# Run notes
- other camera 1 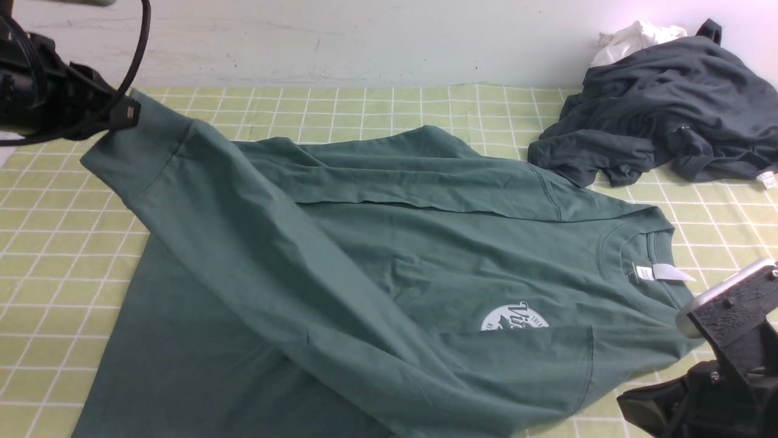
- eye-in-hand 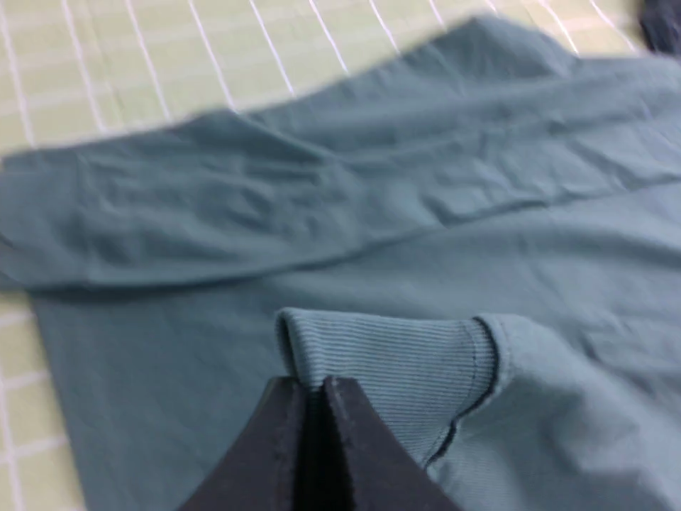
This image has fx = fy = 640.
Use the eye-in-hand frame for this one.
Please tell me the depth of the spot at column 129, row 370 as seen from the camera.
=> Seen from the camera, the spot at column 129, row 370 lies at a depth of 370 mm.
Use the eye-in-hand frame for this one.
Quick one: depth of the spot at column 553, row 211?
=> The distance from the camera to the spot at column 553, row 211 comes out to 450 mm.
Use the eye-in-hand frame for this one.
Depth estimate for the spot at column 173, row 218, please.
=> Along the camera's viewing axis, the spot at column 173, row 218 is 422 mm out.
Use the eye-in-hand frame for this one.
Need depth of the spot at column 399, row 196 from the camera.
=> Relative to the camera, the spot at column 399, row 196 sits at a depth of 444 mm.
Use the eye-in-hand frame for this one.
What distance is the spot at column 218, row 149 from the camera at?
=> The camera is separated from the spot at column 218, row 149 by 453 mm.
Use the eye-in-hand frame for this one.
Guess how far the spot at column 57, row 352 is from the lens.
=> Seen from the camera, the spot at column 57, row 352 lies at a depth of 370 mm.
